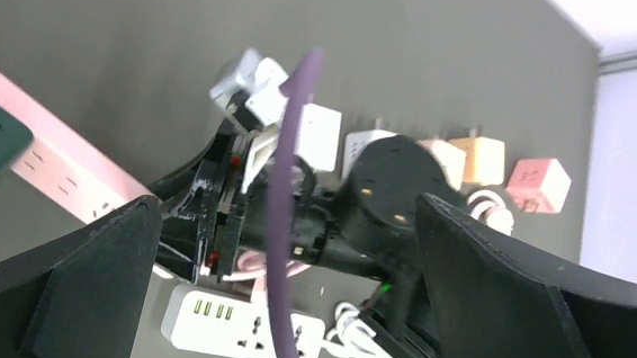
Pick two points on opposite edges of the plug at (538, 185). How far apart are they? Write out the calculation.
True size ~ 8.0 cm
Edge pixels: (537, 212), (540, 159)
Size in pixels = sqrt((540 - 537)**2 + (212 - 159)**2) = 53 px
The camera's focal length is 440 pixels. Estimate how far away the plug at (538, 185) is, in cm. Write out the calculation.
Depth = focal length * true size / size in pixels = 440 * 8.0 / 53 = 66.4 cm
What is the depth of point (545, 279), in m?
0.08
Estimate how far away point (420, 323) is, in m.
0.27
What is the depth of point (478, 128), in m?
0.66
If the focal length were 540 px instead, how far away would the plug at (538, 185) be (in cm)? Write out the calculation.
Depth = focal length * true size / size in pixels = 540 * 8.0 / 53 = 81.5 cm
